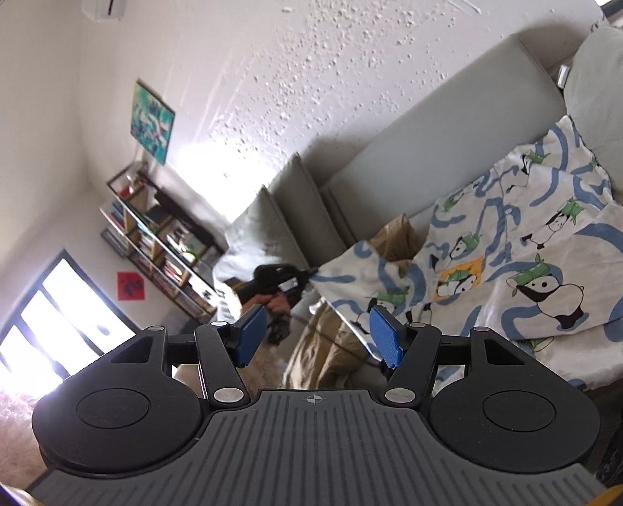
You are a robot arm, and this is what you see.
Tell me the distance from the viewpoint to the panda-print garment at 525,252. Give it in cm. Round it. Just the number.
36
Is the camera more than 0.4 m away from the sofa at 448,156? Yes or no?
yes
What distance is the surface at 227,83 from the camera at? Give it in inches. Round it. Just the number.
42
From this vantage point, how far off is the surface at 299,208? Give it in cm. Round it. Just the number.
114
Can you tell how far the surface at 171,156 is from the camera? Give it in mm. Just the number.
1593
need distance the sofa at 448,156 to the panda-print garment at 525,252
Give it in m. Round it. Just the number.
0.47
